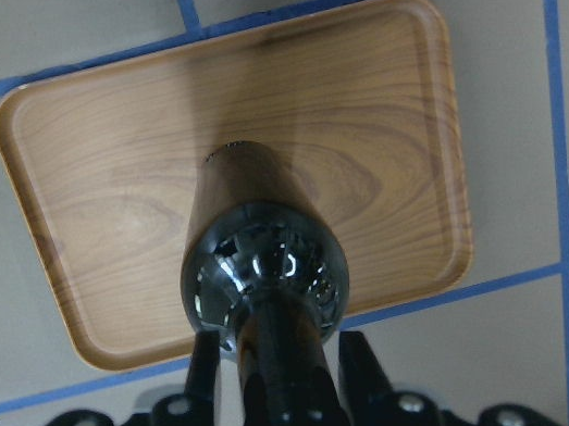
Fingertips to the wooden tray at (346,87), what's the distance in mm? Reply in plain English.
The gap is 234 millimetres.

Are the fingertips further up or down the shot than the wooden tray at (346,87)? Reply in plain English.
The fingertips are further down in the shot.

